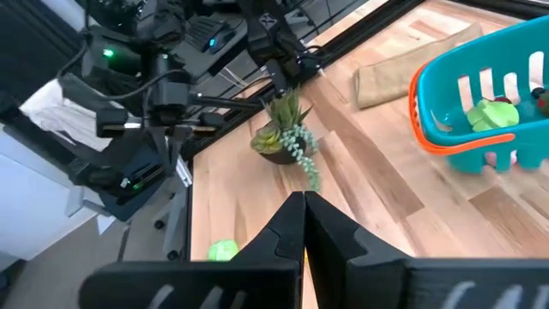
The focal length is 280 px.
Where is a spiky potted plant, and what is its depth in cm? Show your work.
Pixel: (283, 140)
Edge pixels: (256, 150), (314, 138)
Span in pixels = sqrt((314 - 256)**2 + (150 - 138)**2) = 59 px
True span ~ 10.9 cm
Distance from the camera = focal length * true span / span in pixels = 280 * 10.9 / 59 = 51.7 cm
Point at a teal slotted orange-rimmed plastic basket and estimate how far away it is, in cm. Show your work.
Pixel: (500, 51)
Edge pixels: (478, 39), (478, 172)
Span in pixels = 172 - 39 = 133 px
True span ~ 17.2 cm
Distance from the camera = focal length * true span / span in pixels = 280 * 17.2 / 133 = 36.2 cm
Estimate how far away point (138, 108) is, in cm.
37.8
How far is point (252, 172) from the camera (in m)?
0.606
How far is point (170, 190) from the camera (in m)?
2.265
